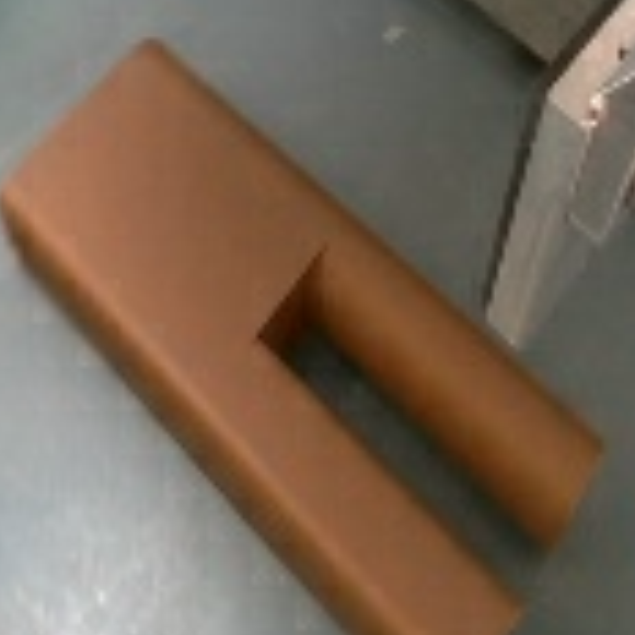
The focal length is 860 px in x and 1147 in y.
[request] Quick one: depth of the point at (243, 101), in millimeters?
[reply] From the lens, the point at (243, 101) is about 265 mm away.
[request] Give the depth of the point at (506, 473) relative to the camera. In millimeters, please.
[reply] The distance between the lens and the point at (506, 473) is 201 mm.
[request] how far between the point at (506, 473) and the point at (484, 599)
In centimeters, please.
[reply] In the real scene, the point at (506, 473) and the point at (484, 599) are separated by 2.6 cm, point to point.
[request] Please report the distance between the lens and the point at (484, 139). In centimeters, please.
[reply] Relative to the camera, the point at (484, 139) sits at a depth of 26.1 cm.
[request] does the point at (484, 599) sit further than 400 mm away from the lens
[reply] no
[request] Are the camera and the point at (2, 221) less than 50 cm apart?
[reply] yes
